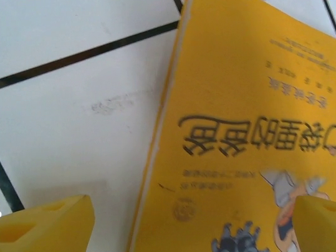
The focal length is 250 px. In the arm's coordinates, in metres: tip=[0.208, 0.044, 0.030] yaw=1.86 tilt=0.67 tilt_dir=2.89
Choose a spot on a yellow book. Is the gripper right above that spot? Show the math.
Yellow book: pixel (272, 122)
Going straight down, the gripper lands at: (187, 203)
Error right in the picture ≈ 0.044 m
Error up in the picture ≈ 0.034 m
Picture right, in the arm's axes = (cos(yaw), sin(yaw)) = (cos(1.86), sin(1.86)) = (-0.285, 0.958)
Picture up, in the arm's axes = (-sin(yaw), cos(yaw)) = (-0.958, -0.285)
Move = error right * picture right + error up * picture up = 0.044 * (-0.285, 0.958) + 0.034 * (-0.958, -0.285) = (-0.045, 0.032) m
Goal = tip + move = (0.208, 0.044) + (-0.045, 0.032) = (0.163, 0.076) m
Length of the move = sqrt((-0.045)^2 + 0.032^2) = 0.055 m
Lined up (within 0.02 m)? 0.055 >= 0.02, so no
